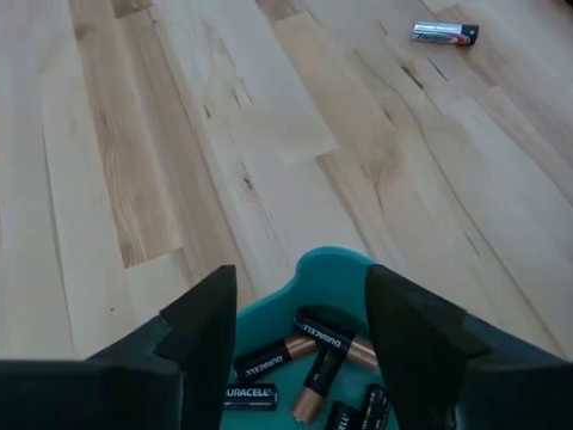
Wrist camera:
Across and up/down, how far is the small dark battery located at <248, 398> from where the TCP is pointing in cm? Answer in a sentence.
Translate 1.8 cm left and 11.2 cm down.
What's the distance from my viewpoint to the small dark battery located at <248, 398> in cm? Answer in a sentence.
It's about 21.2 cm away.
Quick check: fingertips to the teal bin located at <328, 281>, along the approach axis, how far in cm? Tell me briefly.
Approximately 7.3 cm.
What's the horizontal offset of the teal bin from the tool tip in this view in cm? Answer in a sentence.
That's 2.3 cm right.
